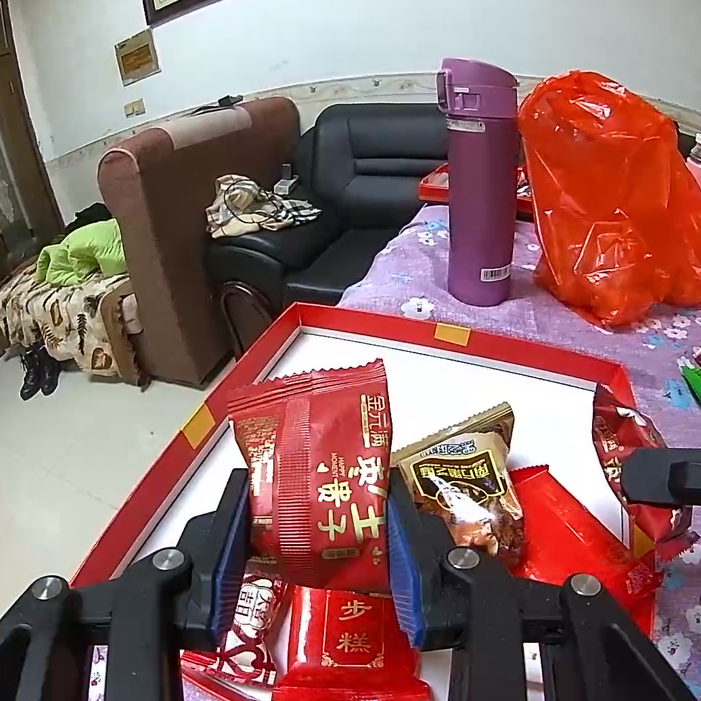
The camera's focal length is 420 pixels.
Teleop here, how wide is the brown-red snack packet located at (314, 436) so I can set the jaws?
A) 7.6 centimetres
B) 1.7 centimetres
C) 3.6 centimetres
C) 3.6 centimetres

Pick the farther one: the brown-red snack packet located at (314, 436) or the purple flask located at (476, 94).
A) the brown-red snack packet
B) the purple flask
B) the purple flask

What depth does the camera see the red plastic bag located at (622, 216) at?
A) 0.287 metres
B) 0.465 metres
A) 0.287 metres

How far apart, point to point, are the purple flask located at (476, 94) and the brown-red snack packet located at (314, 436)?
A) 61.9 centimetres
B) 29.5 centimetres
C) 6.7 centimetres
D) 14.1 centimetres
B) 29.5 centimetres

